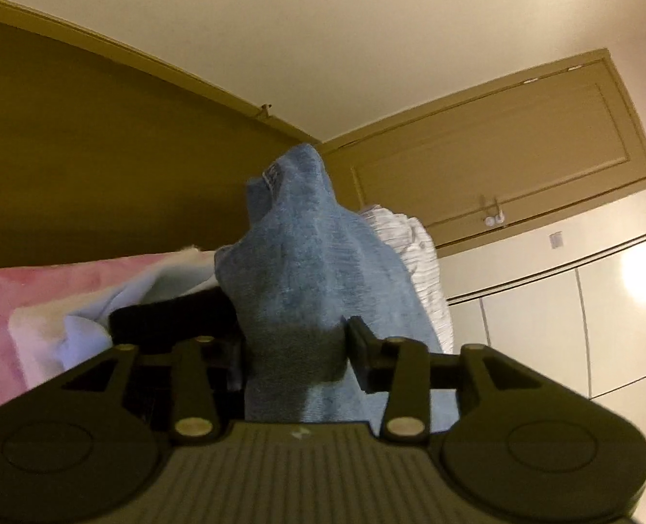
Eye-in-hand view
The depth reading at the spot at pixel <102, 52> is 0.9 m.
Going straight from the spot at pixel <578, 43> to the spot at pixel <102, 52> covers 2.3 m.
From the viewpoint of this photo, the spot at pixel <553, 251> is 1.7 m away.
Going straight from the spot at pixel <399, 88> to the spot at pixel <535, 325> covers 1.5 m.
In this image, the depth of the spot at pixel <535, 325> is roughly 1.7 m.
